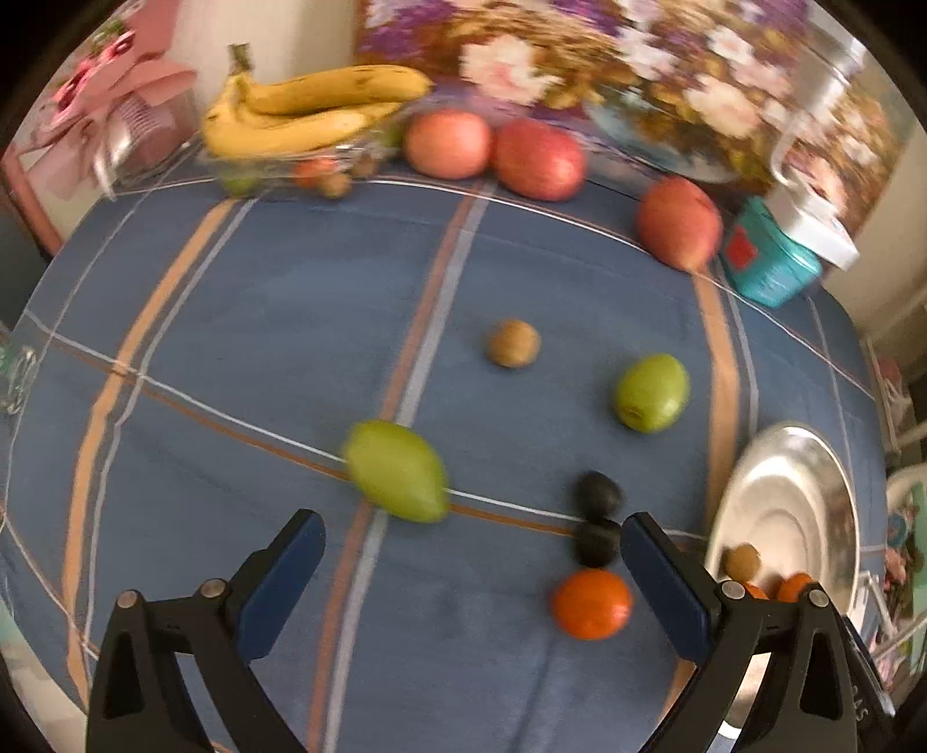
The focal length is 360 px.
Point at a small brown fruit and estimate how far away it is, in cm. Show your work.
Location: (513, 346)
Opposite edges: (491, 335), (537, 353)
Size in pixels = √((537 − 491)² + (353 − 335)²) = 49 px
Real size ≈ 2.6 cm
Distance from the camera = focal length × real size / size in pixels = 360 × 2.6 / 49 = 19.1 cm
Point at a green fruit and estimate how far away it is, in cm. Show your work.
Location: (394, 466)
Opposite edges: (348, 437), (448, 503)
Size in pixels = √((448 − 348)² + (503 − 437)²) = 120 px
Real size ≈ 5.1 cm
Distance from the camera = focal length × real size / size in pixels = 360 × 5.1 / 120 = 15.3 cm
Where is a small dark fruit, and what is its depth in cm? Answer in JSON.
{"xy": [597, 495], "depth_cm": 15.8}
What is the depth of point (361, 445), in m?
0.143
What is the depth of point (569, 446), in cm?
18.3
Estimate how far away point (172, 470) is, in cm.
15.1
